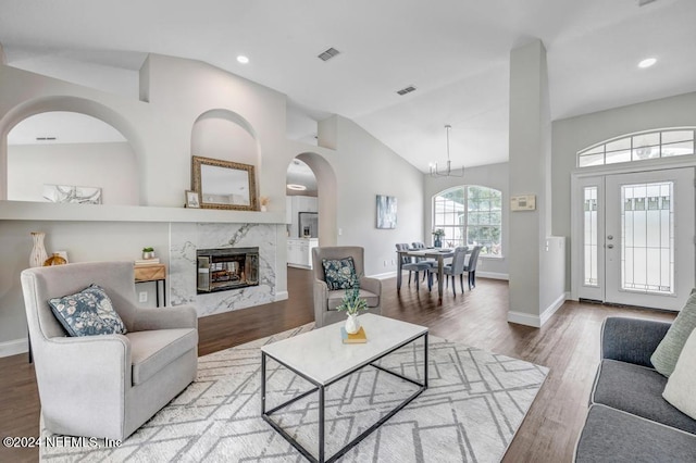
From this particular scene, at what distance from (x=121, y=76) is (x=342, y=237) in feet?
13.7

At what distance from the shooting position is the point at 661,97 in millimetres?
4426

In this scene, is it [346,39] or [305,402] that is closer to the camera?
[305,402]

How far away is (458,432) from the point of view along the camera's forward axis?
5.96 ft

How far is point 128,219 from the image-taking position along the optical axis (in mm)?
3549

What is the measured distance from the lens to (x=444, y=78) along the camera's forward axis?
4.66 meters

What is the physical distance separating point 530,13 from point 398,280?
4.29 m

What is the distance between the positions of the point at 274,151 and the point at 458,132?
147 inches

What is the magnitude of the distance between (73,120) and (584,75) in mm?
7310

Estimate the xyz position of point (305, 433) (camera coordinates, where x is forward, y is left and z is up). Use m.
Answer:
(1.82, 0.25, -1.19)

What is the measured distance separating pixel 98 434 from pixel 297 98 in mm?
4886

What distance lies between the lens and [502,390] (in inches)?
89.3

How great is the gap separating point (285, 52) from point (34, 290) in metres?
3.57

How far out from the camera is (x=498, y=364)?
2682 millimetres

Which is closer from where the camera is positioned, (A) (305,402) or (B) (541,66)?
(A) (305,402)

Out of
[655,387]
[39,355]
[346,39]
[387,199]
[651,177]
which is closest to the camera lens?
[655,387]

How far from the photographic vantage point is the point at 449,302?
485 cm

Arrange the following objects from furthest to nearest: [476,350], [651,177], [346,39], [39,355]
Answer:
[651,177] → [346,39] → [476,350] → [39,355]

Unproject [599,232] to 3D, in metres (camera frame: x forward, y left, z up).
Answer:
(4.91, -4.02, -0.01)

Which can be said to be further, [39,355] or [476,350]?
[476,350]

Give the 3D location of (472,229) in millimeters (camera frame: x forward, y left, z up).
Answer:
(7789, -3154, 41)

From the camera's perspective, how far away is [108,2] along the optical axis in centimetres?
288

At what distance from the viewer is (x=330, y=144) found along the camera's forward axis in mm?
6051
